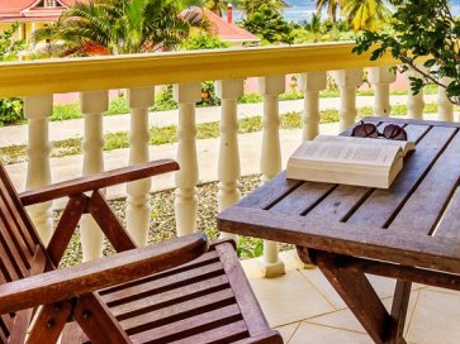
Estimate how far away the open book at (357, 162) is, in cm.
140.6
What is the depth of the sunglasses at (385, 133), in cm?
168.4
